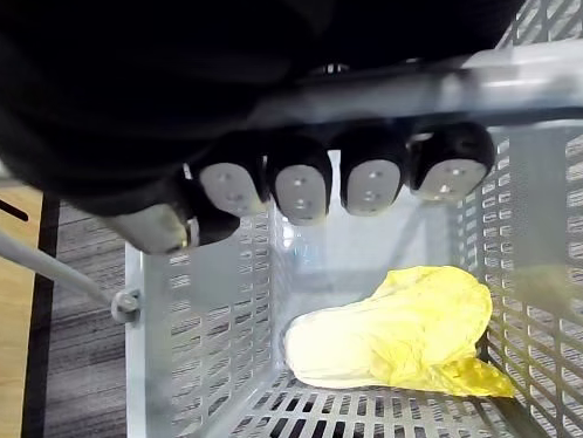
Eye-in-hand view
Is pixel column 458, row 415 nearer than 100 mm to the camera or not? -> Nope.
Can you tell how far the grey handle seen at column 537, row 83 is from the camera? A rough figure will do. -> Approx. 67 mm.
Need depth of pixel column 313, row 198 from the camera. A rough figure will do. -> Approx. 89 mm.
